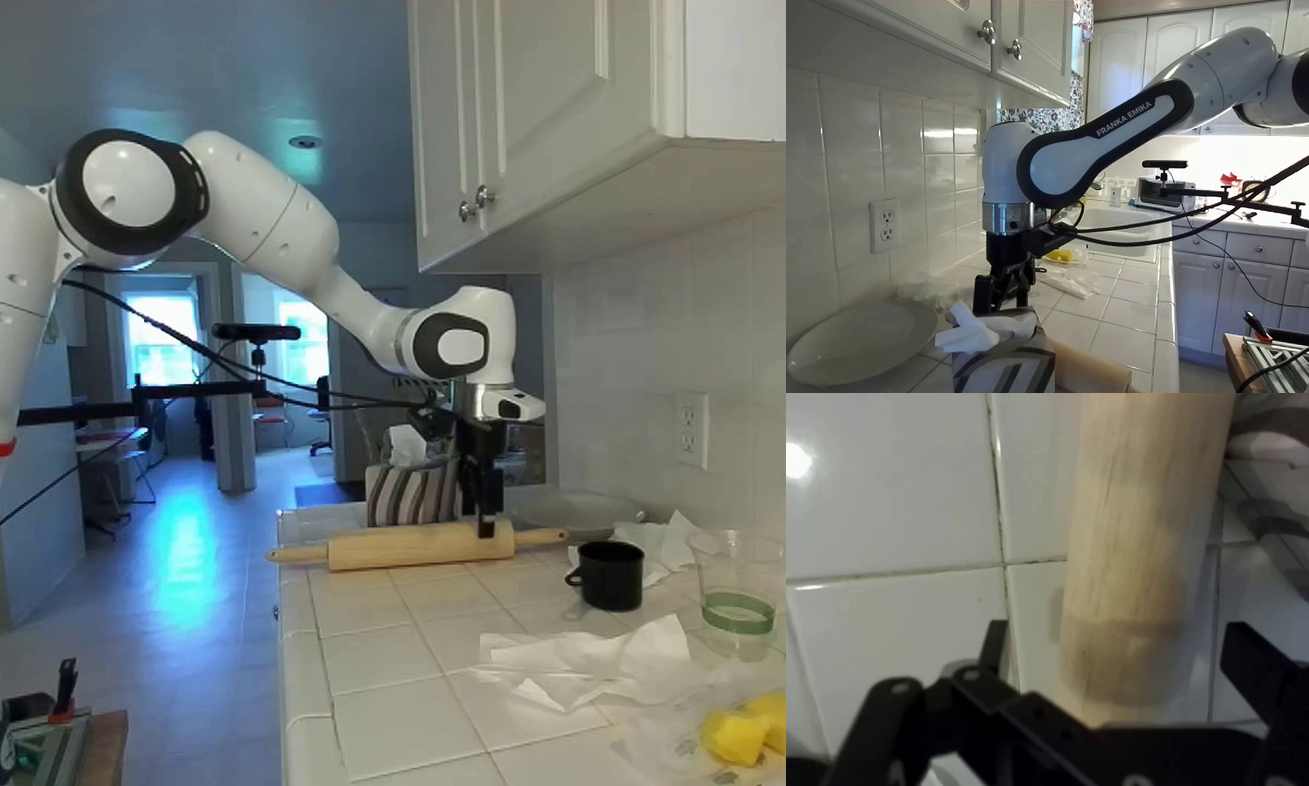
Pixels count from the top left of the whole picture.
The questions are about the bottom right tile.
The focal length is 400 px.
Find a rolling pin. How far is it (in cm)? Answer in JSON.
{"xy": [1136, 529], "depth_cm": 14.9}
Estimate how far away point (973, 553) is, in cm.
20.1
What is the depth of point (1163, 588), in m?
0.156
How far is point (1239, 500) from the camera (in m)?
0.181
